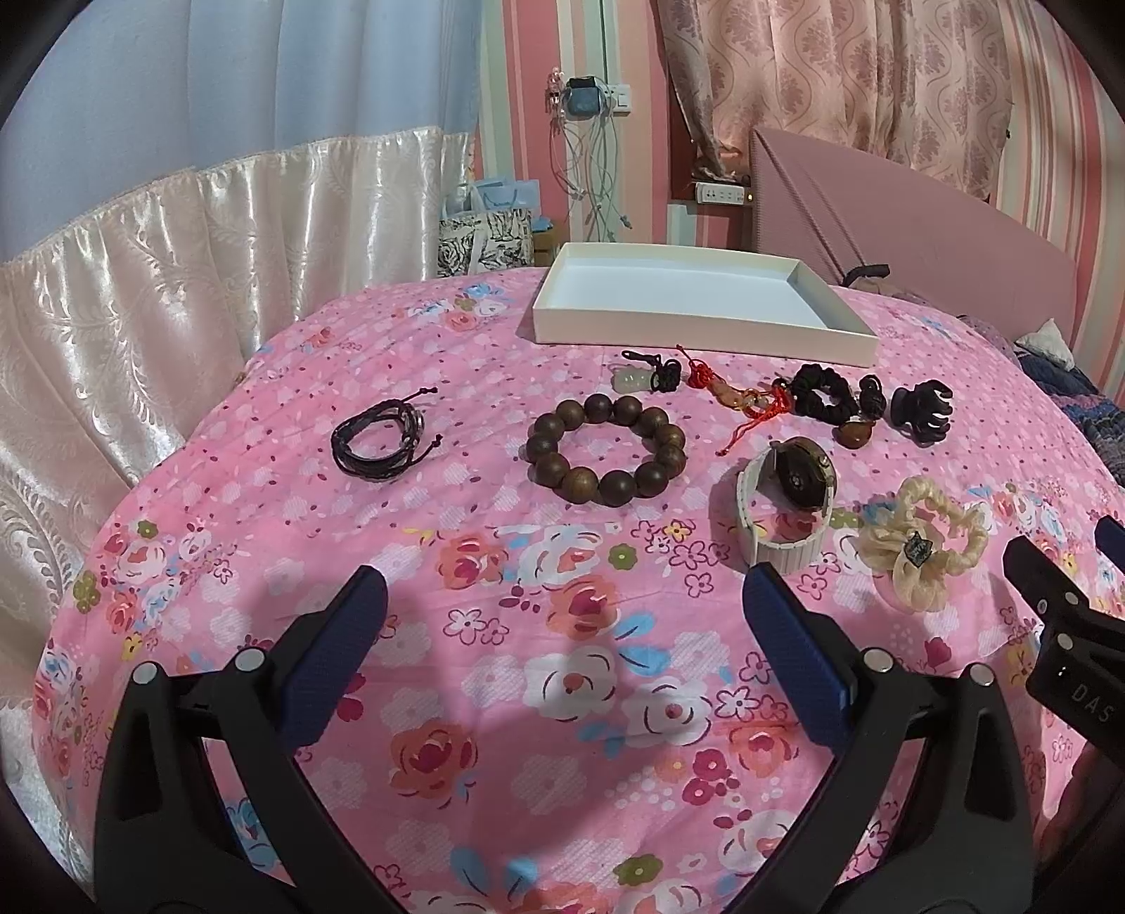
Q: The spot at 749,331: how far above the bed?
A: 24 mm
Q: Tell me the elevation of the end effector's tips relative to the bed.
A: 60 mm
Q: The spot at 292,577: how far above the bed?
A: 0 mm
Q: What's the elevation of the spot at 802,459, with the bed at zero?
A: 31 mm
